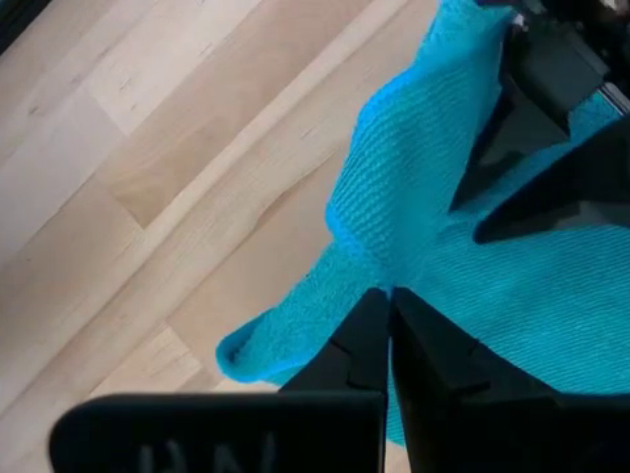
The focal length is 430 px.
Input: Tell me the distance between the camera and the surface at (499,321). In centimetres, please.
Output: Approx. 20.9 cm.
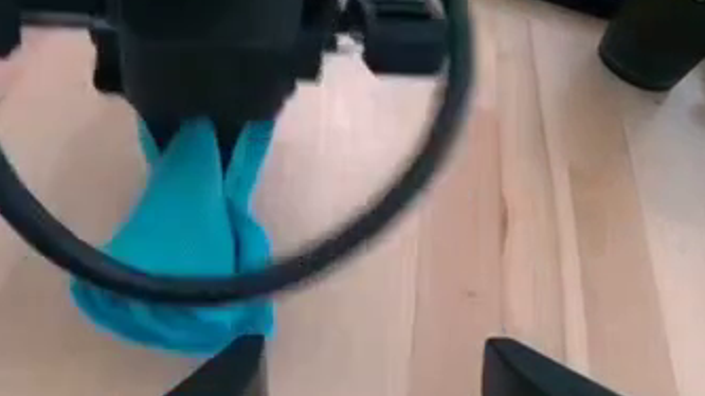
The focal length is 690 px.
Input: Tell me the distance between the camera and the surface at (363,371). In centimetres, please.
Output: Approx. 31.6 cm.
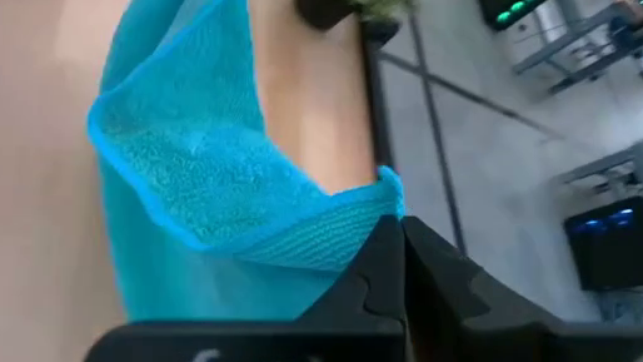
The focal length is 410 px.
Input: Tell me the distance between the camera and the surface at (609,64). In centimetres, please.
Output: Approx. 305.3 cm.
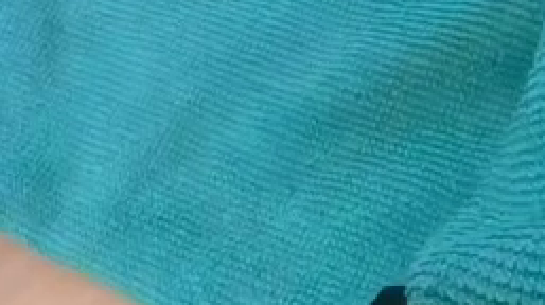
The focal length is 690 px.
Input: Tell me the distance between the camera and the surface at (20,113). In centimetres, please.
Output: Approx. 18.0 cm.
